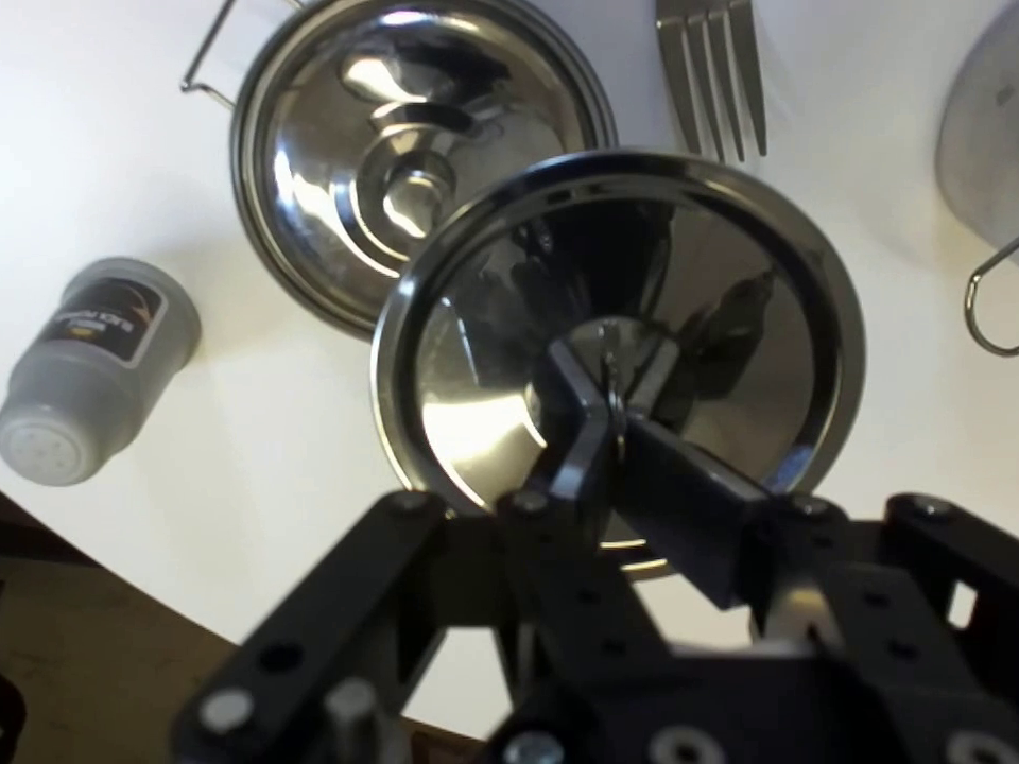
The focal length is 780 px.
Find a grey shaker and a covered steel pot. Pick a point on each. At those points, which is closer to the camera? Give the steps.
Grey shaker: pixel (100, 361), depth ≈ 23.2 cm
Covered steel pot: pixel (430, 139), depth ≈ 19.2 cm
Depths: 19.2 < 23.2
Closer: covered steel pot
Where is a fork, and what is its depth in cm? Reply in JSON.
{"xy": [745, 64], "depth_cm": 21.2}
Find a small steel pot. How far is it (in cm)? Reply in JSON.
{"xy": [1015, 139], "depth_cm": 19.7}
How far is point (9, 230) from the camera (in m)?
0.248
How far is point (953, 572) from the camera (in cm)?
11.2
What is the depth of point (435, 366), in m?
0.170
